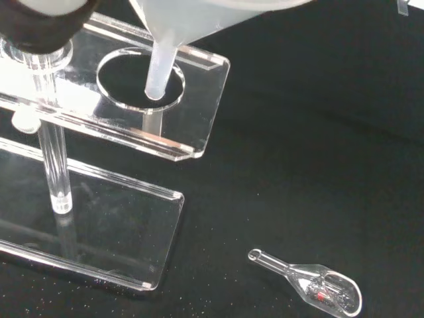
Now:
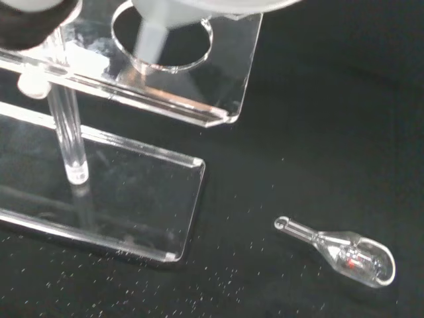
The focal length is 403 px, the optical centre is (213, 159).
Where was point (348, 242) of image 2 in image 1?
[317, 275]
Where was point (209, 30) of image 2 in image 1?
[182, 77]
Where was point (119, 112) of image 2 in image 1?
[105, 147]
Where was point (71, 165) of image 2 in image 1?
[56, 195]
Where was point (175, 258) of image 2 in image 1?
[151, 287]
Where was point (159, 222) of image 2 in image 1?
[138, 252]
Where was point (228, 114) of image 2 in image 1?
[195, 150]
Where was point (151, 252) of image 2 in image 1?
[128, 281]
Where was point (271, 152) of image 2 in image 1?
[248, 188]
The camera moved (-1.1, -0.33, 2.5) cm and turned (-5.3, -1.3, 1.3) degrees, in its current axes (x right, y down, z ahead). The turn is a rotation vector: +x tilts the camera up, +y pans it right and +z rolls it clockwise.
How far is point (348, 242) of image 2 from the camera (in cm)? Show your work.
Match in image 1: (317, 275)
Lens distortion: small
Corrected for the turn = (317, 275) rotated by (5.3, 1.3, -1.3) degrees = (327, 234)
Shift in x = 327 − 348 = -21 px
Pixels from centre = 327 − 213 = 114 px
Depth = (focal length × move right − pixels from centre × move ahead) / shift = (403 × (-1.1) − 114 × 2.5) / (-21) = (-443.3 − 285) / (-21) = -728.3 / (-21) = 34.7 cm
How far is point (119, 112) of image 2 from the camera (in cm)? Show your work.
Match in image 1: (105, 147)
Lens distortion: small
Corrected for the turn = (105, 147) rotated by (5.3, 1.3, -1.3) degrees = (113, 112)
Shift in x = 113 − 119 = -6 px, too small to triangulate
Estimated depth ≈ 38.2 cm
